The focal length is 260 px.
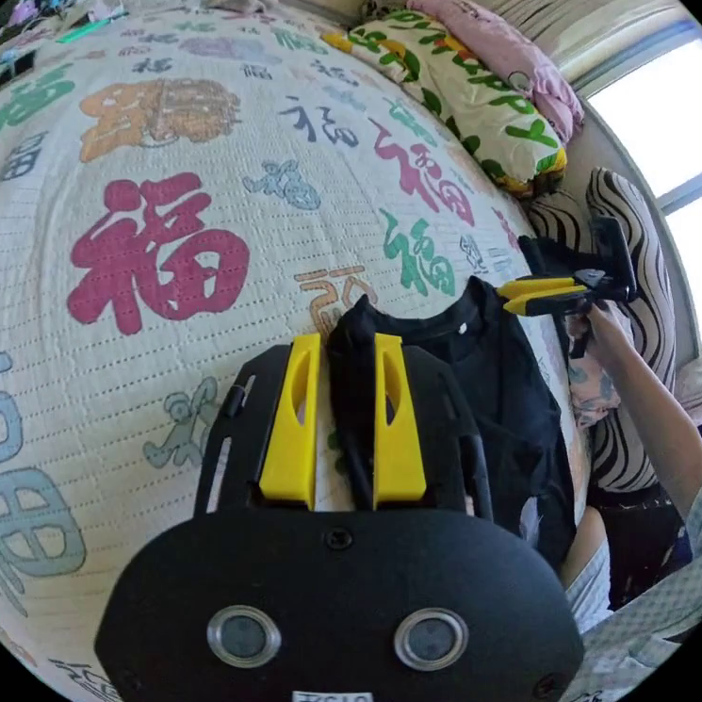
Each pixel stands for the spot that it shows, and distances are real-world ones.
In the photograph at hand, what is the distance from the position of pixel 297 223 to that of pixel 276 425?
17.1 centimetres

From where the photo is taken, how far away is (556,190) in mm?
662

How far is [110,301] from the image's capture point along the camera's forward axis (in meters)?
0.113

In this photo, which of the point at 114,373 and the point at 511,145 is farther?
the point at 511,145

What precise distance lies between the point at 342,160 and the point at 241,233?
0.165m

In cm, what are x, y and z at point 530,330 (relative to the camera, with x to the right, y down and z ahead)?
(31.1, -3.1, 39.5)

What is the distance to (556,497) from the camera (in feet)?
1.099

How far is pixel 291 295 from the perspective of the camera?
0.583 ft

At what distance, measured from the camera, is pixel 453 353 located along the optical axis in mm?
233

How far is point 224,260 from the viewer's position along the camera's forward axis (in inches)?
6.19

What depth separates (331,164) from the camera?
0.236m

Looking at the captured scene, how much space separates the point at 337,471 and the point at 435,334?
13.9cm

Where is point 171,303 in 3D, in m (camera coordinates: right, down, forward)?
(-0.106, -0.026, 0.134)

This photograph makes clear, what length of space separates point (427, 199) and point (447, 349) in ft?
0.719

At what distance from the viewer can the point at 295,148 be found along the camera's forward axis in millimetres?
217

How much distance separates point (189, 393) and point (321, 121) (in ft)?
1.120

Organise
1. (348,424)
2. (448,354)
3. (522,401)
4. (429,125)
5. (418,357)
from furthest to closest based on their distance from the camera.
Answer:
1. (429,125)
2. (522,401)
3. (448,354)
4. (348,424)
5. (418,357)

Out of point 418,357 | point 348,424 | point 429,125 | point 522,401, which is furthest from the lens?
point 429,125

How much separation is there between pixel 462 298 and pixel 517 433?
0.178 meters

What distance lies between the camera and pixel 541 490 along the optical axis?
29.8 centimetres

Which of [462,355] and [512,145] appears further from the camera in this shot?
[512,145]

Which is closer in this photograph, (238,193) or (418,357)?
(418,357)

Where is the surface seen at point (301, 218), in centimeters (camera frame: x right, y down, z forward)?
(-4.1, -10.9, 19.8)
